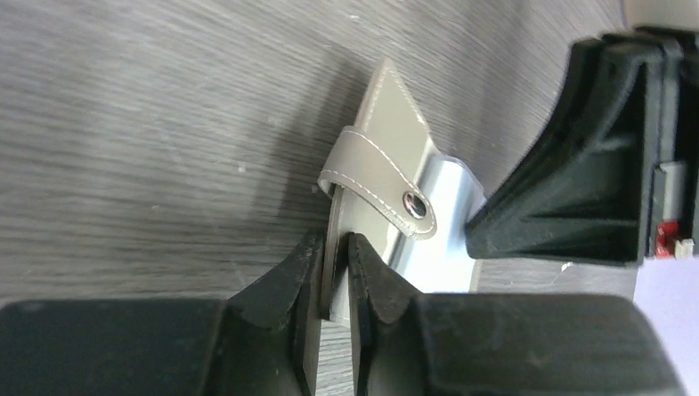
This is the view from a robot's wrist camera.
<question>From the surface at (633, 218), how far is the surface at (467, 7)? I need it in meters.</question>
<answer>~0.143 m</answer>
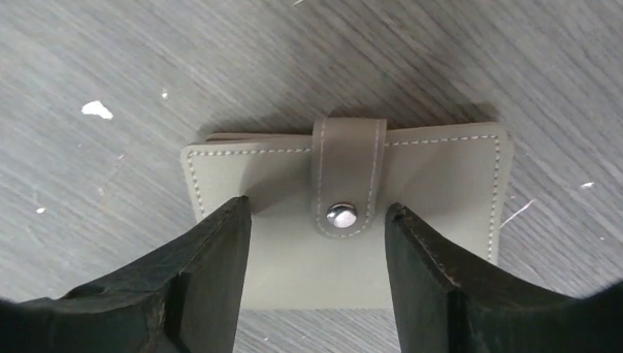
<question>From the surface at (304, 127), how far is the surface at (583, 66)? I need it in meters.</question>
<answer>~0.086 m</answer>
